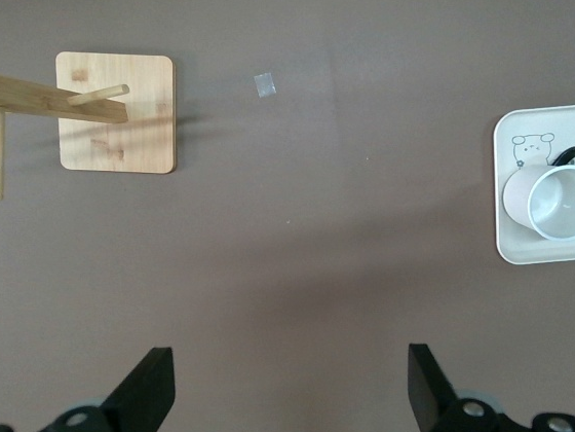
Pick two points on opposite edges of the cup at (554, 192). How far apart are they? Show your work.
Physical size ≈ 10.0 cm
Edge pixels: (543, 166), (574, 239)
Size in the image = √((574 − 543)² + (239 − 166)²) = 79 px
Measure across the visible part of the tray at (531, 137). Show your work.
Physical size ≈ 22.1 cm
Edge pixels: (567, 106), (572, 259)
Size in the image = √((572 − 567)² + (259 − 106)²) = 153 px
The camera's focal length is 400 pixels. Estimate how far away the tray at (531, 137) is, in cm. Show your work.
Distance = focal length × physical size ÷ size in the image = 400 × 22.1 ÷ 153 = 57.8 cm
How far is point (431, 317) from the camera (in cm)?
59.5
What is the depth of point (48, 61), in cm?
54.9
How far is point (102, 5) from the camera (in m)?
0.54
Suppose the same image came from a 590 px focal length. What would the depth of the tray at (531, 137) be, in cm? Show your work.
Distance = focal length × physical size ÷ size in the image = 590 × 22.1 ÷ 153 = 85.2 cm
